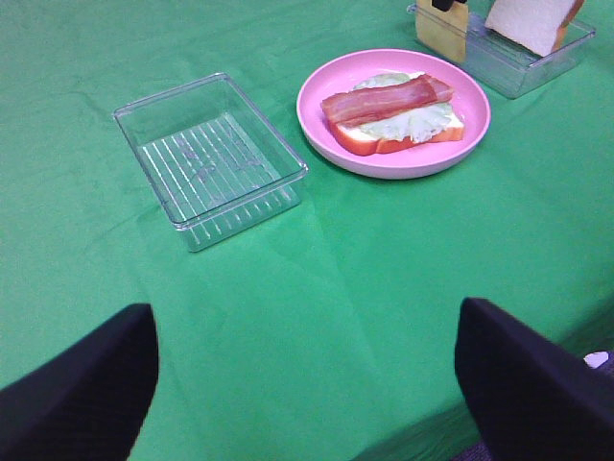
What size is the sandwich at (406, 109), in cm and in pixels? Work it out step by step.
Physical size ≈ 13.8 cm
Endpoints: (327, 124), (449, 101)
Size in pixels = sqrt((449 - 327)^2 + (124 - 101)^2) = 124 px
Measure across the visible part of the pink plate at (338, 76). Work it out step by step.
Physical size ≈ 20.7 cm
Endpoints: (297, 113), (489, 113)
Size in pixels = 489 - 297 = 192 px
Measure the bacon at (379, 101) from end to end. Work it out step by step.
Physical size ≈ 14.9 cm
Endpoints: (325, 114), (450, 86)
Size in pixels = sqrt((450 - 325)^2 + (114 - 86)^2) = 128 px
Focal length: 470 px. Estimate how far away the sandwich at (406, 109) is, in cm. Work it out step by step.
Depth = focal length * physical size / size in pixels = 470 * 13.8 / 124 = 52.3 cm
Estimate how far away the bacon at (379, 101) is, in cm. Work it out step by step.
Depth = focal length * physical size / size in pixels = 470 * 14.9 / 128 = 54.7 cm
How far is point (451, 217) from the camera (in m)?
0.458
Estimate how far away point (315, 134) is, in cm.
52.2
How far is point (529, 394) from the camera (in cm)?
8.8
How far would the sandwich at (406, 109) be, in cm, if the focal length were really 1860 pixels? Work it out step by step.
Depth = focal length * physical size / size in pixels = 1860 * 13.8 / 124 = 207.0 cm
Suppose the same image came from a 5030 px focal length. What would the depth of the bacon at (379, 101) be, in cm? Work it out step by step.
Depth = focal length * physical size / size in pixels = 5030 * 14.9 / 128 = 585.5 cm
